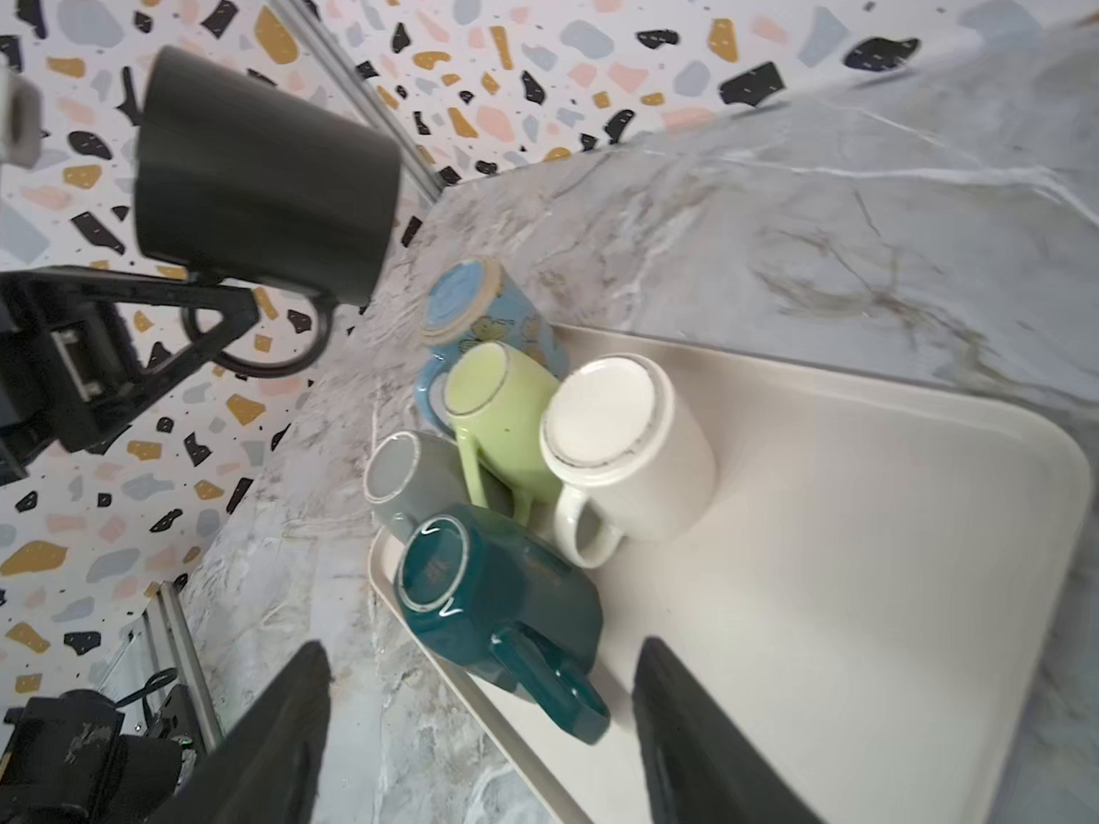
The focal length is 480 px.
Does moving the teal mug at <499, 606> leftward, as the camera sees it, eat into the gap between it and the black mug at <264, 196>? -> yes
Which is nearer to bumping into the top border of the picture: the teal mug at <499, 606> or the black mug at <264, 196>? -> the black mug
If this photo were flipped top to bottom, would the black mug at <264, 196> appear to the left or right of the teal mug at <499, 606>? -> left
